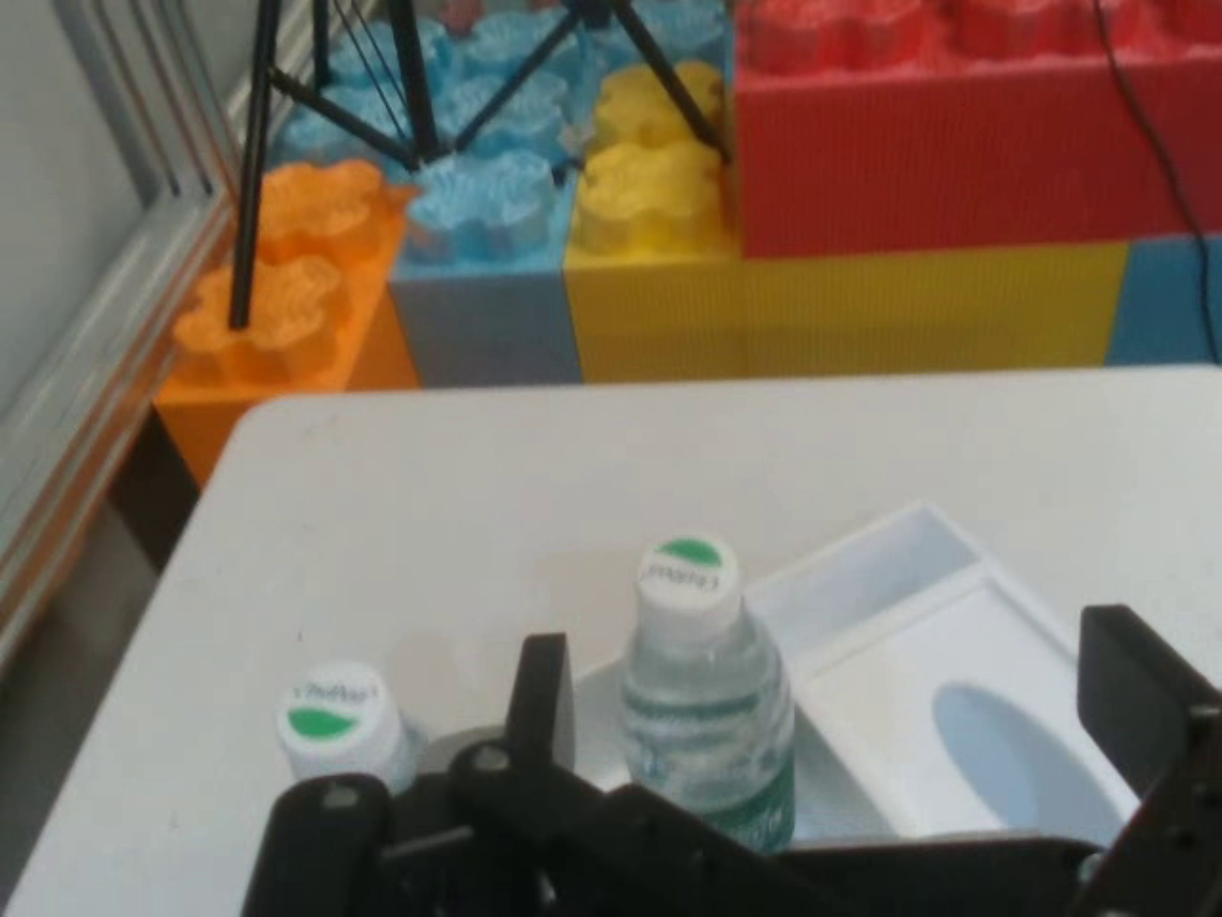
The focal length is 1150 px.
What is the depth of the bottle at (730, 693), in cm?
38.1
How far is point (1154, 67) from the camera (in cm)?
81.5
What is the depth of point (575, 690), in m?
0.457
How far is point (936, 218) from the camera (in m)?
0.901
